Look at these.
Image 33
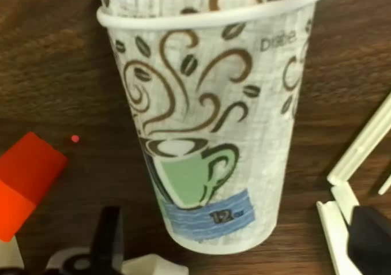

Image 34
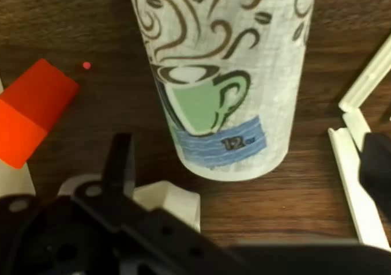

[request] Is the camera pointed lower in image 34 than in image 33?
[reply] yes
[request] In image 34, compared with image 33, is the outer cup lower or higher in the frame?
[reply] higher
